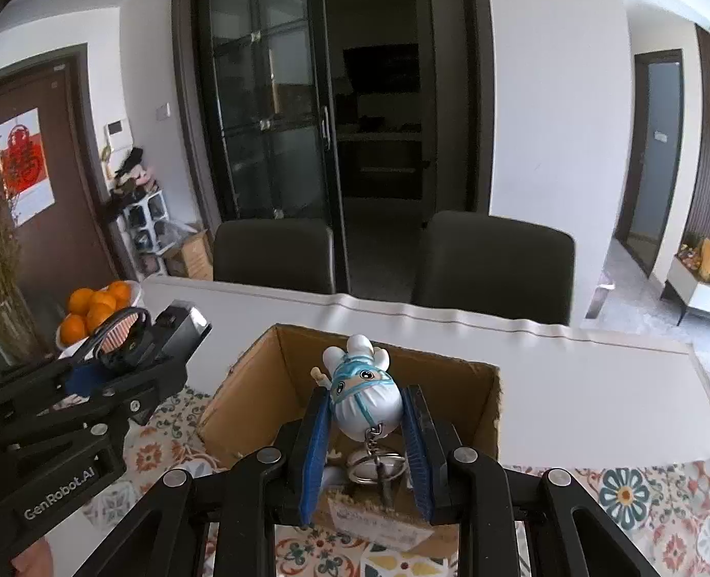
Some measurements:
Q: Report the depth value at the surface at (499, 297). Use a full sentence.
A: As far as I can tell, the surface at (499, 297) is 26.8 inches from the camera.
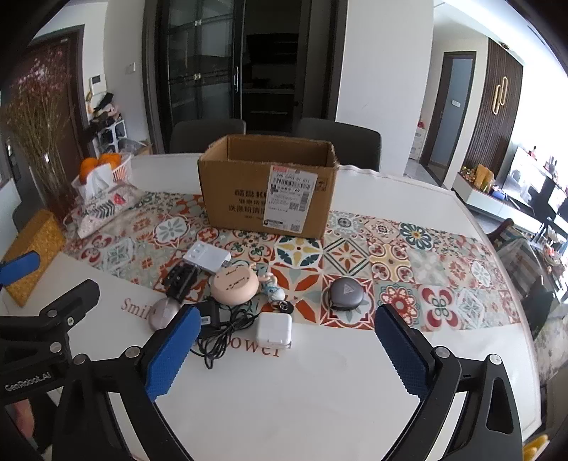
Q: Report the depth value at the surface at (307, 178). Use a full sentence.
A: As far as I can tell, the surface at (307, 178) is 13.1 inches from the camera.
